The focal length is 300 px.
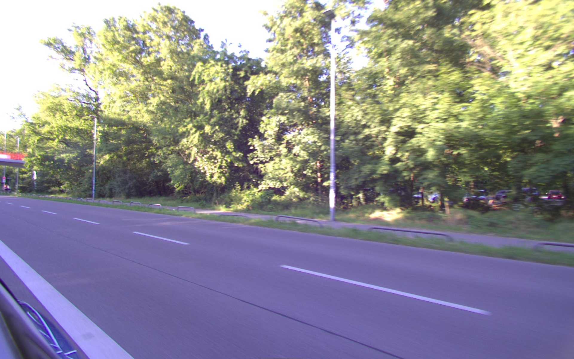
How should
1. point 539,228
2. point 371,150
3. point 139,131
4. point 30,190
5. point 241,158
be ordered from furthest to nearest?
point 30,190 > point 139,131 > point 241,158 > point 371,150 > point 539,228

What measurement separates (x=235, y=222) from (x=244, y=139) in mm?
11384

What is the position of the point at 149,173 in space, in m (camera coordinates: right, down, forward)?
(-14.88, -0.49, 33.35)

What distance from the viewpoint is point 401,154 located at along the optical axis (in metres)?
13.1

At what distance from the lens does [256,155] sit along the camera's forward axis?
72.5 ft

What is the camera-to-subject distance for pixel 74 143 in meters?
41.5

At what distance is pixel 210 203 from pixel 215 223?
9705 mm

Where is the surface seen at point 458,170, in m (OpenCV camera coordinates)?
(6.99, -0.31, 11.88)

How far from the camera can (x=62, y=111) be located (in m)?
38.5

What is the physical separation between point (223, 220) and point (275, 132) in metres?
8.00

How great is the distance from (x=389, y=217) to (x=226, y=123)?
1365 cm

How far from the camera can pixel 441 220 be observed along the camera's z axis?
11276 mm

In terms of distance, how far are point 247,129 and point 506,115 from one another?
1847 cm

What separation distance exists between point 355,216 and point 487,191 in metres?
5.81

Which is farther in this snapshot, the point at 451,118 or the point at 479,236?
the point at 451,118

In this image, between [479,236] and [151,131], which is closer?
[479,236]

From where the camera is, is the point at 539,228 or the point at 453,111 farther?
the point at 453,111

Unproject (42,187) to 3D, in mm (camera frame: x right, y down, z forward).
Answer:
(-38315, 1359, 47538)

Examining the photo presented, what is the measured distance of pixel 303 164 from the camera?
55.4 ft

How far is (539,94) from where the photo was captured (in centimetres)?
1007

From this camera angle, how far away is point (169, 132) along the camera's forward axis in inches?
891

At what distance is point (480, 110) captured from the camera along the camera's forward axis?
1035 cm

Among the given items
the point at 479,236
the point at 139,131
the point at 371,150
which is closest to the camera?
the point at 479,236
